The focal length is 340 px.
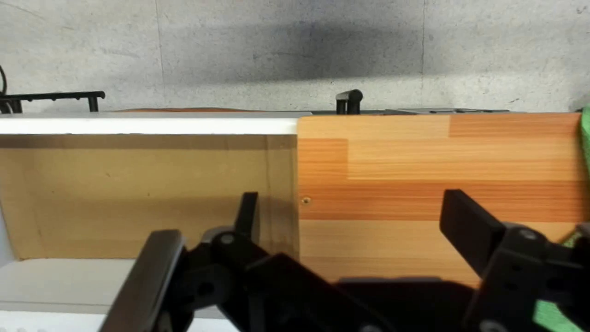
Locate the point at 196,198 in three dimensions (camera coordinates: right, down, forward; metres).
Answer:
(-0.101, 0.034, 0.350)

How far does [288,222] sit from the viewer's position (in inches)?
13.83

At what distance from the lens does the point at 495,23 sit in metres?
0.728

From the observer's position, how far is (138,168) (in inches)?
13.53

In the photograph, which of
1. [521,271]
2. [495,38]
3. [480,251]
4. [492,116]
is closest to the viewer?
[521,271]

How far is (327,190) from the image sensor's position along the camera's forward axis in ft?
0.822

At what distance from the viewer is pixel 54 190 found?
0.354 m

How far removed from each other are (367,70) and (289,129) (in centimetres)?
56.6

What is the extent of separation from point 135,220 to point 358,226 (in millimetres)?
242

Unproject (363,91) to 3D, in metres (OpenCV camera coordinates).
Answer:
(0.159, -0.169, 0.773)

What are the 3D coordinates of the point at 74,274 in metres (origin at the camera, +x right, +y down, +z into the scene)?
(-0.220, 0.109, 0.340)

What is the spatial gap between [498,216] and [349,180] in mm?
112

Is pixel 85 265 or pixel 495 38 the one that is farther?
pixel 495 38

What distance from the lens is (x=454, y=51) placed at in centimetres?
74.4

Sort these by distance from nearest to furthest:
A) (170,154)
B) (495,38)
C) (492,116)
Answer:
1. (492,116)
2. (170,154)
3. (495,38)

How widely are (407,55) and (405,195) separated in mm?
596

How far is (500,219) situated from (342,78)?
0.576 m

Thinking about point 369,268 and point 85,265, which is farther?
point 85,265

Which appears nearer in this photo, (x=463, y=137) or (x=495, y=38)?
(x=463, y=137)

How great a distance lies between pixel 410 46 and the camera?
0.748 meters

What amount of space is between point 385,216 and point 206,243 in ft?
0.552

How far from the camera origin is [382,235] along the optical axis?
253 millimetres

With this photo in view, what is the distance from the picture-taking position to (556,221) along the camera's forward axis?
0.247 meters
